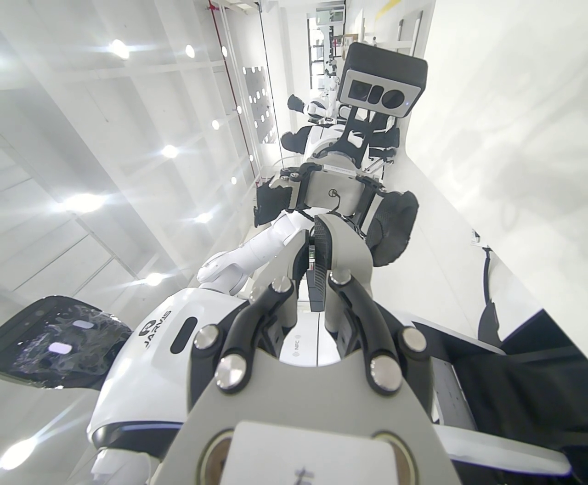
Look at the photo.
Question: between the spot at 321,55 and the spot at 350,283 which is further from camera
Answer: As for the spot at 321,55 and the spot at 350,283, the farther away is the spot at 321,55.

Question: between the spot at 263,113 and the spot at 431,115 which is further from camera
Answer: As for the spot at 263,113 and the spot at 431,115, the farther away is the spot at 263,113.

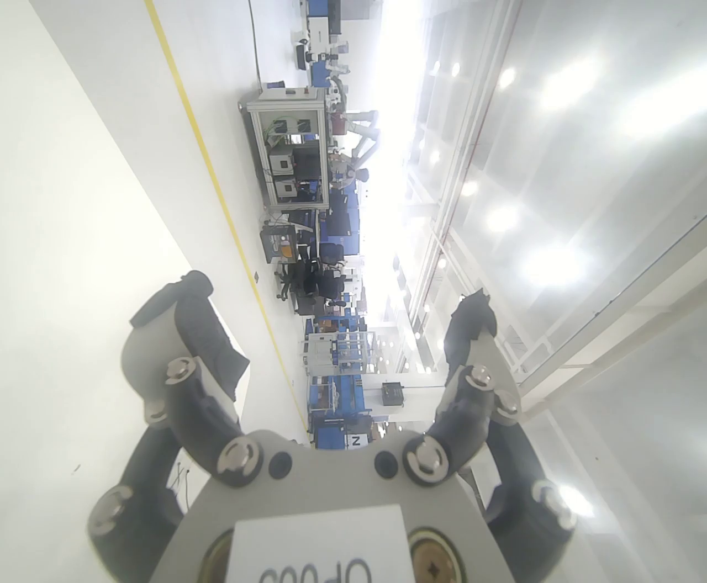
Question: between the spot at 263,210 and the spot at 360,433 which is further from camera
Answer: As for the spot at 263,210 and the spot at 360,433, the farther away is the spot at 360,433.

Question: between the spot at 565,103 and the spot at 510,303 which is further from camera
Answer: As for the spot at 565,103 and the spot at 510,303, the farther away is the spot at 510,303.

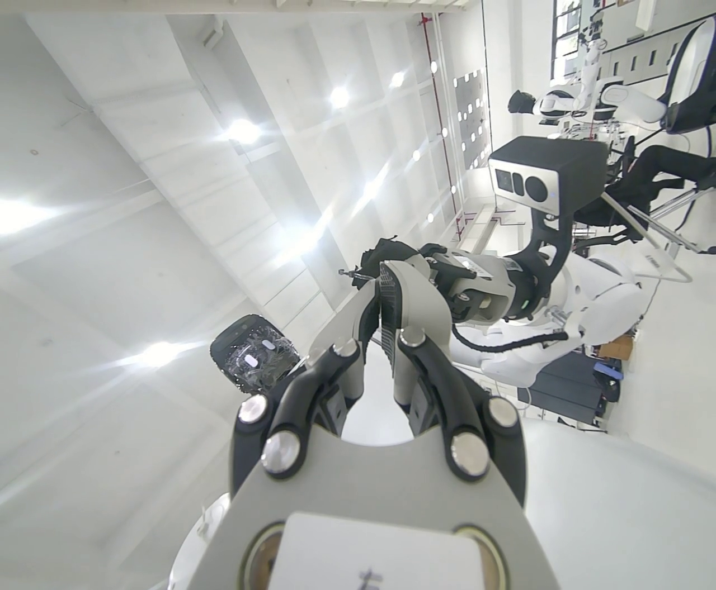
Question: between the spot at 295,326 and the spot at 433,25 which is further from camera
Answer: As for the spot at 295,326 and the spot at 433,25, the farther away is the spot at 433,25.

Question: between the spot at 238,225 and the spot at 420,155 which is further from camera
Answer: As for the spot at 238,225 and the spot at 420,155, the farther away is the spot at 420,155.

